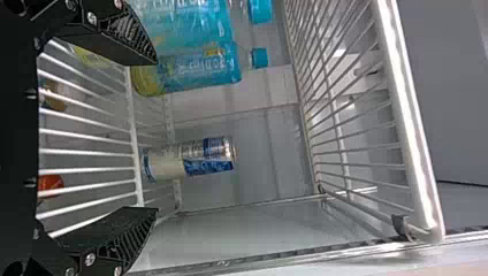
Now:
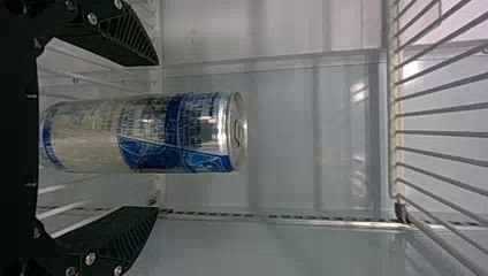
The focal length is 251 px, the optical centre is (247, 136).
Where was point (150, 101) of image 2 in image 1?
[194, 142]
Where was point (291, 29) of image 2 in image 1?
[248, 95]
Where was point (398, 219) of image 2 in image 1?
[320, 192]
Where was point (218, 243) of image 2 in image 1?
[224, 216]
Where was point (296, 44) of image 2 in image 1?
[252, 103]
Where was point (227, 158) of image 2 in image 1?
[231, 162]
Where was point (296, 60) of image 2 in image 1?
[253, 112]
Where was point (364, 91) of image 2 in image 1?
[293, 125]
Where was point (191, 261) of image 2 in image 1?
[213, 222]
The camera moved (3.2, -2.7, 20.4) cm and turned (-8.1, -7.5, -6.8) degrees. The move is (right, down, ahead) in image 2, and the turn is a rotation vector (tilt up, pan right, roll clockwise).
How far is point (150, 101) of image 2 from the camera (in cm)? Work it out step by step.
In image 1: (194, 142)
Lens distortion: small
Corrected for the turn = (194, 142) rotated by (8.1, 7.5, 6.8) degrees = (229, 102)
Parallax in x = 229 - 150 = 79 px
Pixels from centre = 229 - 247 = -18 px
Depth = (focal length * move right - pixels from centre * move ahead) / parallax = (251 * 3.2 - (-18) * 20.4) / 79 = (803.2 - (-367.2)) / 79 = 1170.4 / 79 = 14.8 cm
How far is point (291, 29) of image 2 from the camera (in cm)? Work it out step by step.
In image 1: (248, 95)
Lens distortion: small
Corrected for the turn = (248, 95) rotated by (8.1, 7.5, 6.8) degrees = (289, 59)
Parallax in y = 59 - 29 = 30 px
Pixels from centre = 59 - 136 = -77 px
Depth = (focal length * move down - pixels from centre * move ahead) / parallax = (251 * (-2.7) - (-77) * 20.4) / 30 = (-677.7 - (-1570.8)) / 30 = 893.1 / 30 = 29.8 cm
